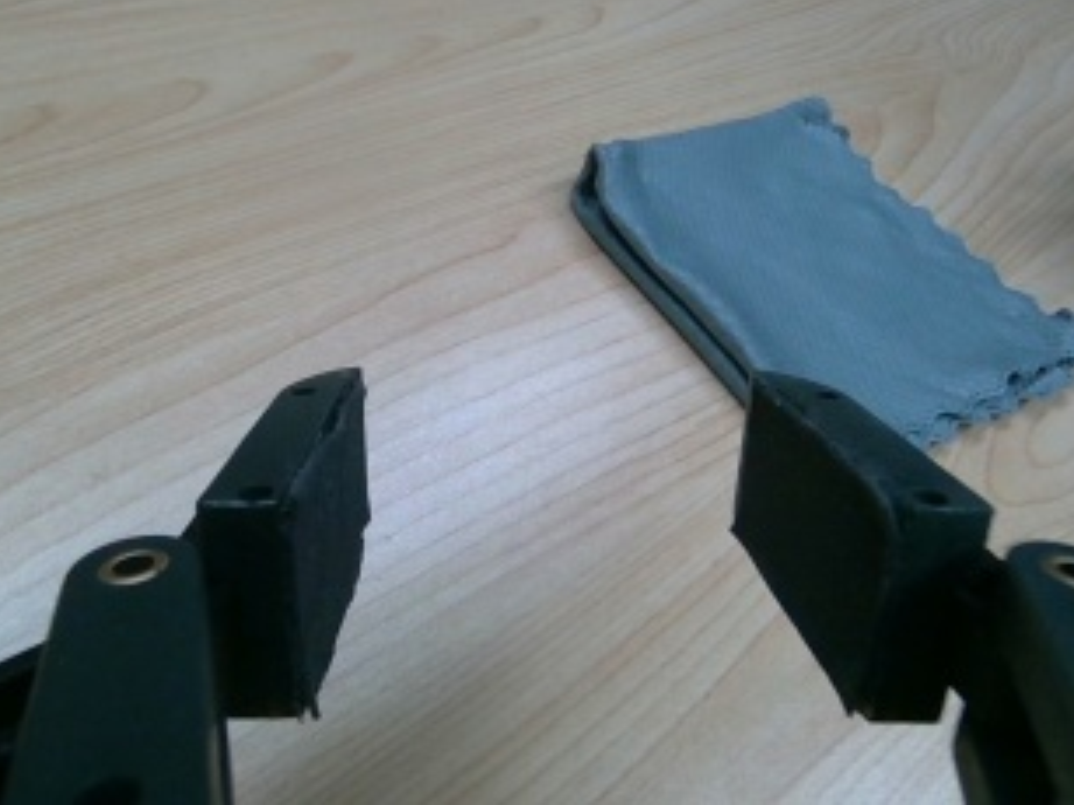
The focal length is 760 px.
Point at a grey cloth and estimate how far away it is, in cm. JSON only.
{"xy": [806, 274], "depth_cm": 22.3}
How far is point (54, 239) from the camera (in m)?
0.178
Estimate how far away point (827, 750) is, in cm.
14.1
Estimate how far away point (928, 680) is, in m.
0.070
